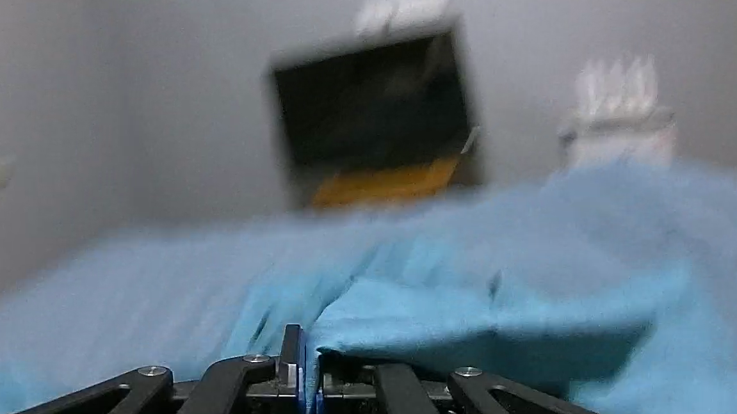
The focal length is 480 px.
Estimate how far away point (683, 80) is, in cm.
150.5
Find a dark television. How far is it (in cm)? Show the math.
Pixel: (386, 105)
Opposite edges: (361, 48), (384, 168)
Apparent span = sqrt((384 - 361)^2 + (168 - 48)^2) = 122 px
Real span: about 50.9 cm
Depth = focal length * real span / apparent span = 480 * 50.9 / 122 = 200.3 cm
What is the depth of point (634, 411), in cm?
30.5
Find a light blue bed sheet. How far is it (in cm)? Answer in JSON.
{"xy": [148, 295], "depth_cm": 84.6}
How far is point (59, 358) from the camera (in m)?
0.664
